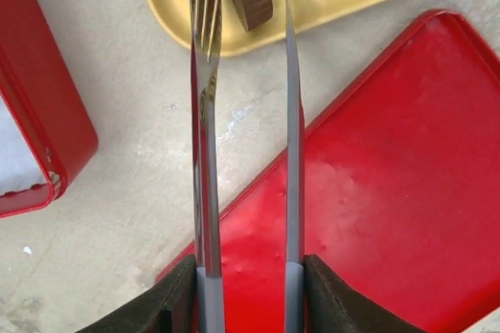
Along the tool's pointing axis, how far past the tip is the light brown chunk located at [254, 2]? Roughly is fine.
about 11 cm

